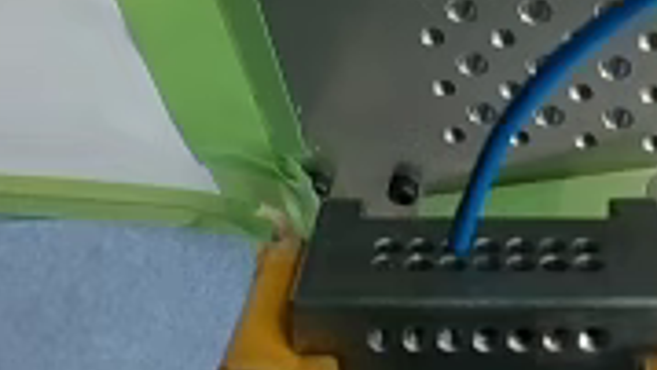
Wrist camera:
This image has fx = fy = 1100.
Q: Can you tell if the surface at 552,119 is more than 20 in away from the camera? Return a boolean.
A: False
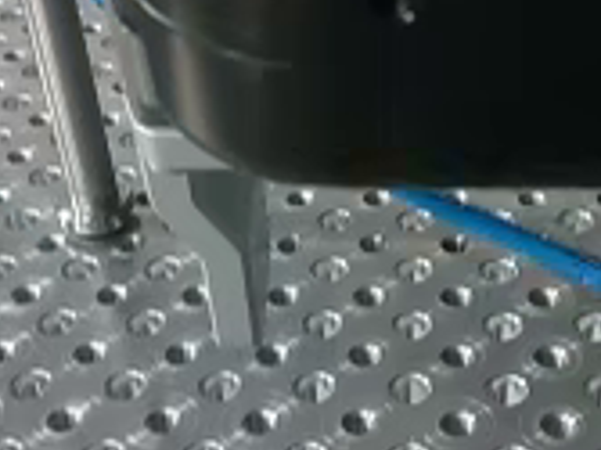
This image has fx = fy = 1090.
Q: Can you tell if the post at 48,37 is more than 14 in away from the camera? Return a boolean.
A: False
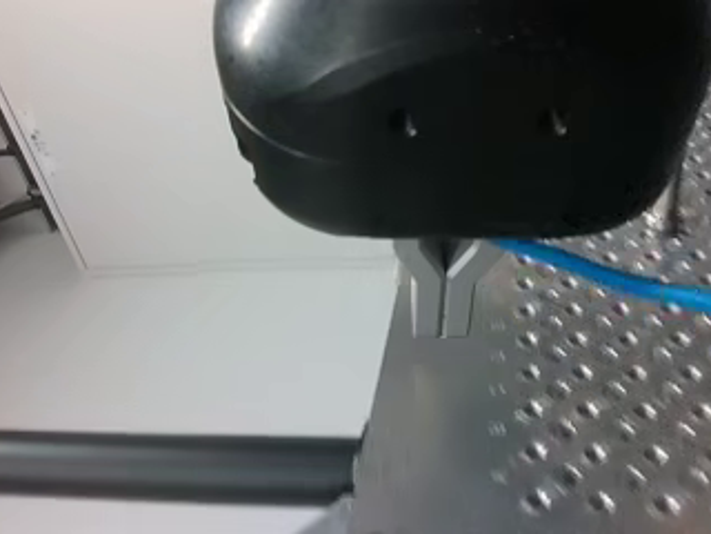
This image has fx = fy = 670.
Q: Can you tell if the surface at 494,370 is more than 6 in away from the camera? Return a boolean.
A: True
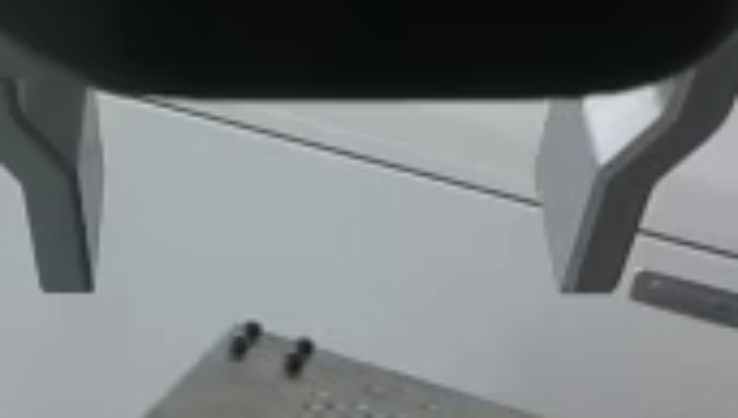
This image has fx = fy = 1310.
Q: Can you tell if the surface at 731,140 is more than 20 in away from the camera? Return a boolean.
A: True
